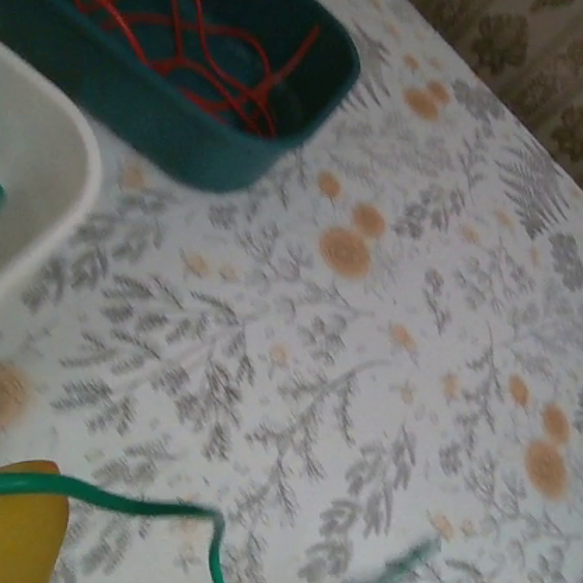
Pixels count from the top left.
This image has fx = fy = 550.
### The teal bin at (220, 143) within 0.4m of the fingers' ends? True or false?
true

